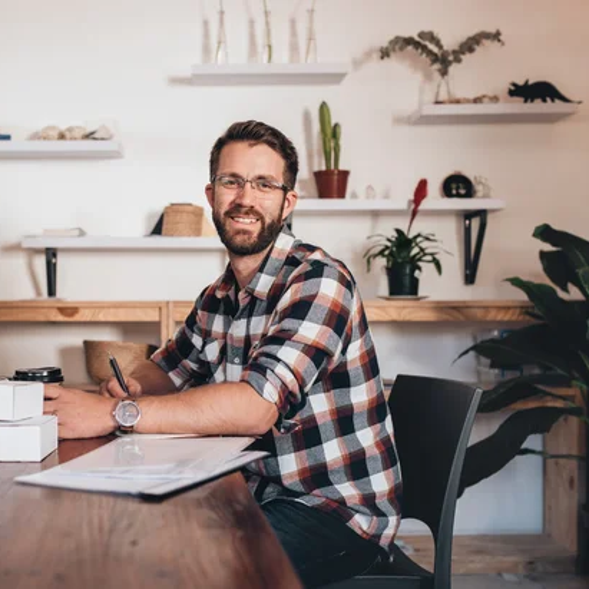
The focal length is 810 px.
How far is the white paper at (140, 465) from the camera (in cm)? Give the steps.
Edge pixels: (14, 480), (268, 453)
Physical span ≈ 34.1 cm
Span in pixels = √((268 − 14)² + (480 − 453)²) = 255 px
Depth = focal length × physical span / span in pixels = 810 × 34.1 / 255 = 108.3 cm
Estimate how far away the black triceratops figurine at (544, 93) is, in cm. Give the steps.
Edge pixels: (507, 90), (581, 102)
Physical span ≈ 28.7 cm
Span in pixels = √((581 − 507)² + (102 − 90)²) = 75 px
Depth = focal length × physical span / span in pixels = 810 × 28.7 / 75 = 310.0 cm
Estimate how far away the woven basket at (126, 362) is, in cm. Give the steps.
Edge pixels: (83, 344), (158, 347)
Physical span ≈ 27.3 cm
Span in pixels = √((158 − 83)² + (347 − 344)²) = 75 px
Depth = focal length × physical span / span in pixels = 810 × 27.3 / 75 = 294.8 cm
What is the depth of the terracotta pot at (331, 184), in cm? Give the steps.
Edge pixels: (313, 173), (350, 173)
Physical span ≈ 14.0 cm
Span in pixels = 350 − 313 = 37 px
Depth = focal length × physical span / span in pixels = 810 × 14.0 / 37 = 306.5 cm
